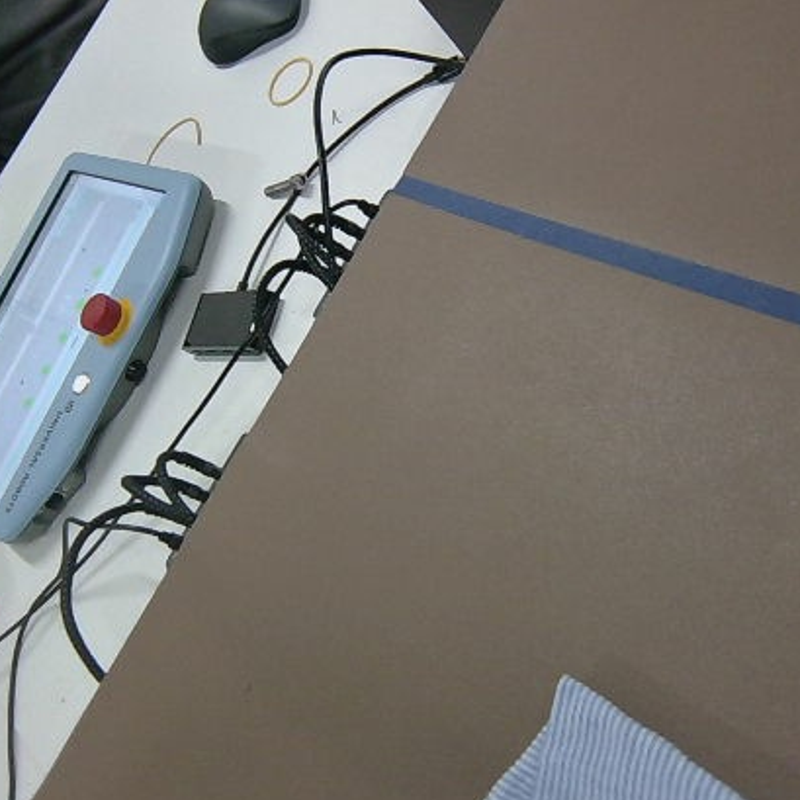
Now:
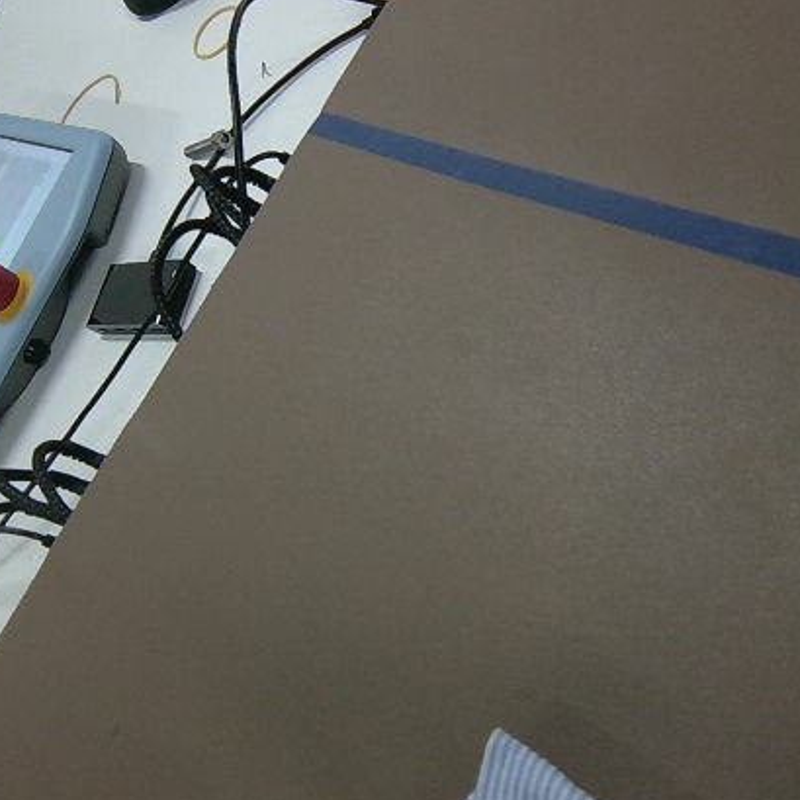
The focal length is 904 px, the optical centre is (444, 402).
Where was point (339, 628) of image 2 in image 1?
[433, 602]
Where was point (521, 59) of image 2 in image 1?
[573, 136]
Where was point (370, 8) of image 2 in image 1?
[431, 66]
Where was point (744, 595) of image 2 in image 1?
[754, 572]
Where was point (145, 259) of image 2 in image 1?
[233, 288]
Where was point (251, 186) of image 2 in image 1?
[335, 230]
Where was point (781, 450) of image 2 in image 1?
[783, 461]
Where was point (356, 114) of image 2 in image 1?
[434, 178]
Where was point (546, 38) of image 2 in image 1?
[594, 118]
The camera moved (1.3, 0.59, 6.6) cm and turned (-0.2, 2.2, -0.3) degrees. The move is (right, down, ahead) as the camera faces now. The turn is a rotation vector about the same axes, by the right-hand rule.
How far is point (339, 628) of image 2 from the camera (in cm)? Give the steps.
In image 1: (433, 602)
Lens distortion: small
Without the rotation = (433, 602) rotated by (0.2, -2.2, 0.3) degrees = (397, 599)
Disparity in x = 397 - 339 = 58 px
Pixels from centre = 397 - 444 = -47 px
Depth = (focal length × move right - pixels from centre × move ahead) / disparity = (904 × 1.3 - (-47) × 6.6) / 58 = (1175.2 - (-310.2)) / 58 = 1485.4 / 58 = 25.6 cm
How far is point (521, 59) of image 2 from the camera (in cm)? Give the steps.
In image 1: (573, 136)
Lens distortion: small
Without the rotation = (573, 136) rotated by (0.2, -2.2, 0.3) degrees = (539, 134)
Disparity in y = 134 - 59 = 75 px
Pixels from centre = 134 - 402 = -268 px
Depth = (focal length × move down - pixels from centre × move ahead) / disparity = (904 × 0.59 - (-268) × 6.6) / 75 = (533.36 - (-1768.8)) / 75 = 2302.16 / 75 = 30.7 cm
